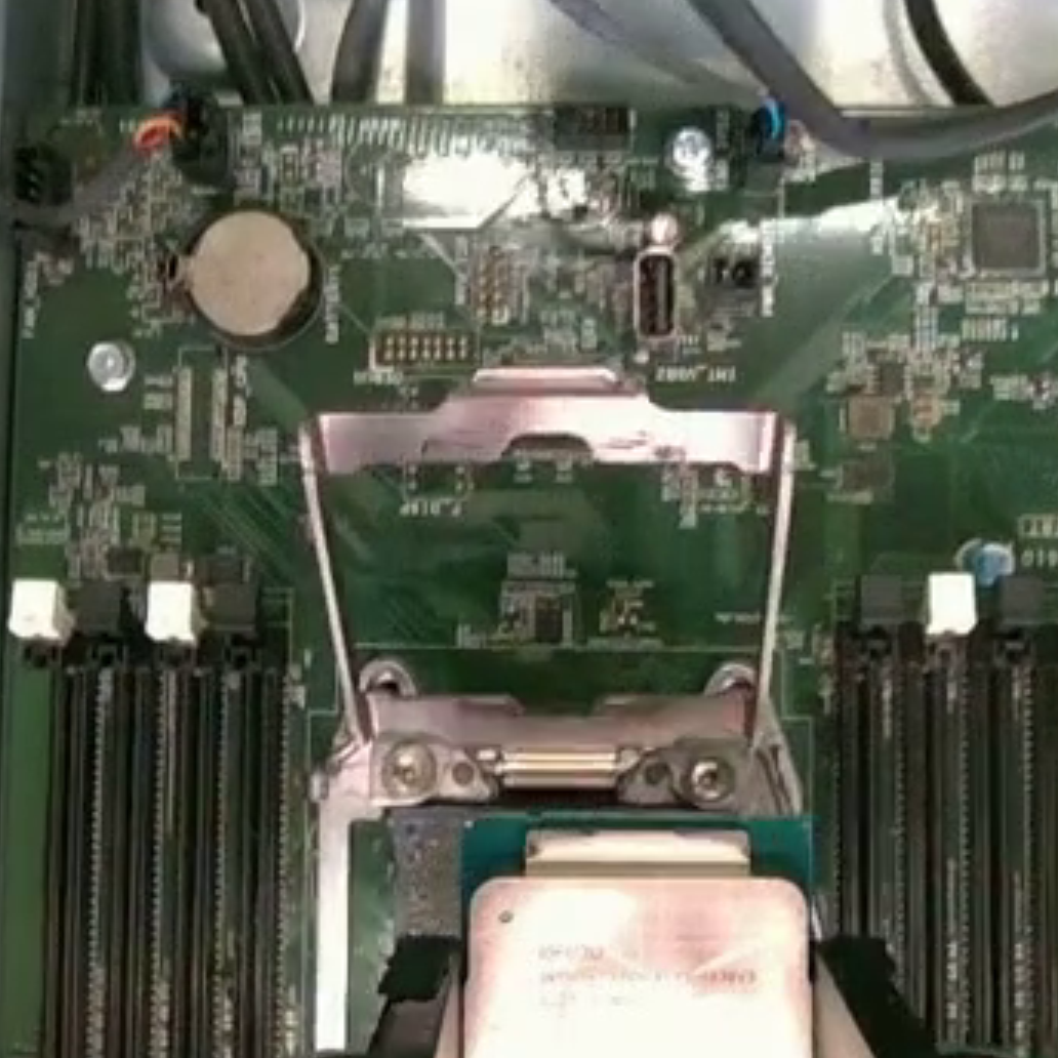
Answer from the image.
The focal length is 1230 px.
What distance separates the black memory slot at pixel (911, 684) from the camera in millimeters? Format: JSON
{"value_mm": 189}

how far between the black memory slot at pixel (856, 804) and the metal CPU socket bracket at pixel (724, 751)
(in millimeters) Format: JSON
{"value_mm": 22}

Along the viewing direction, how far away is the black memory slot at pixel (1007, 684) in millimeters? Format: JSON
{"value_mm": 187}

